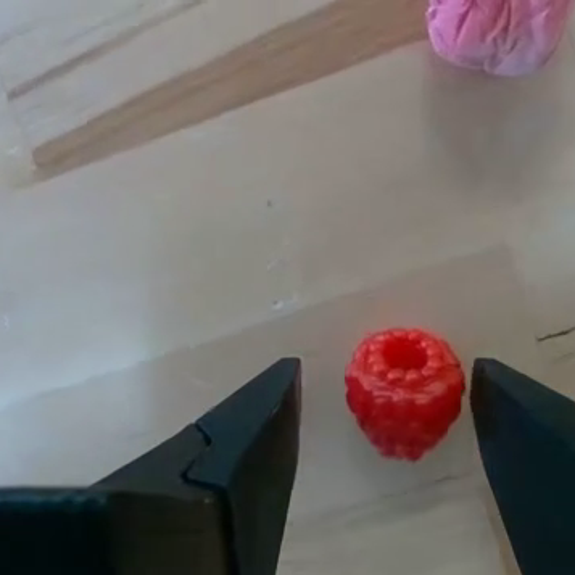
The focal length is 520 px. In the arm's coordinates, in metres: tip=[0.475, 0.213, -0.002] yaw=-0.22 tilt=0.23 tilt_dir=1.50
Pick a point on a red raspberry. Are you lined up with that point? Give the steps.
Red raspberry: at (403, 392)
Going straight down, the gripper lands at: (397, 385)
Error right in the picture ≈ 0.001 m
Error up in the picture ≈ 0.002 m
Picture right, in the arm's axes = (cos(yaw), sin(yaw)) = (cos(-0.22), sin(-0.22)) = (0.976, -0.218)
Picture up, in the arm's axes = (-sin(yaw), cos(yaw)) = (0.218, 0.976)
Move = error right · picture right + error up · picture up = 0.001 · (0.976, -0.218) + 0.002 · (0.218, 0.976) = (0.001, 0.002) m
Goal = tip + move = (0.475, 0.213) + (0.001, 0.002) = (0.476, 0.215) m
Length of the move = √(0.001² + 0.002²) = 0.002 m
Lined up (within 0.02 m)? 0.002 < 0.02, so yes
